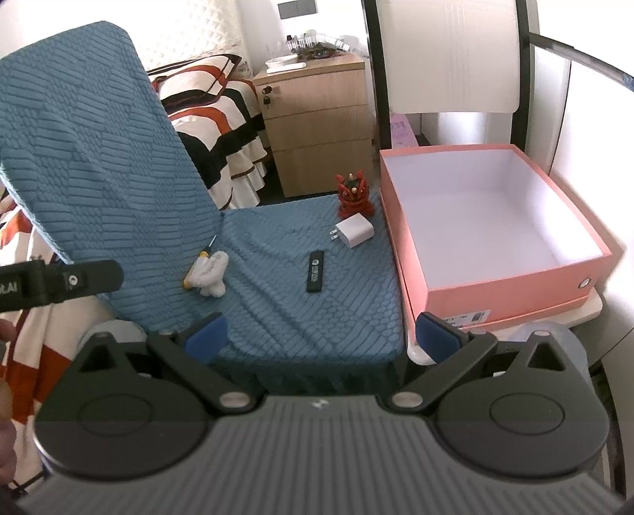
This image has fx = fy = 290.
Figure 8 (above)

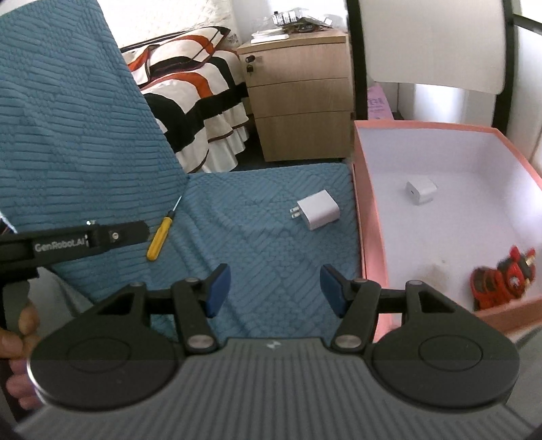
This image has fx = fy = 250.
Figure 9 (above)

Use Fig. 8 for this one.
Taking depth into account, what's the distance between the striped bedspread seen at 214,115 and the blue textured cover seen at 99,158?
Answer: 55.2 cm.
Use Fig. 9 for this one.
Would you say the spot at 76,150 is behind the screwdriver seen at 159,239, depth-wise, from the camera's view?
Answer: No.
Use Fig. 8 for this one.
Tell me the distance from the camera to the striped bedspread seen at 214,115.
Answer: 81.5 cm.
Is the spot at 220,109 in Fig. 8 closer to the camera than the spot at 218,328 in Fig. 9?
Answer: No.
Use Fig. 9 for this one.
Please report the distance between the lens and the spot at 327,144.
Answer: 108.5 cm.
